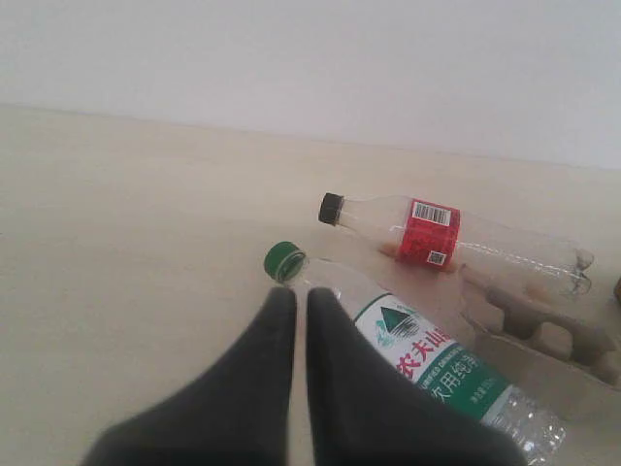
Question: Find the real distance, not the image one, between the green-capped bottle at (427, 364) and point (552, 83). Measure in centimeters. Don't guess: give "None" if it isn't shown.
Answer: 52.5 cm

Question: Range to point (442, 397) (centimeters)?
Answer: 27.9 cm

Question: Find the grey pulp cardboard tray and give the pixel. Don't guess: give "None" if it isn't shown.
Answer: (543, 335)

Question: Is point (69, 77) further back in the scene than point (56, 261)? Write 1 for yes and 0 for no.
Answer: 1

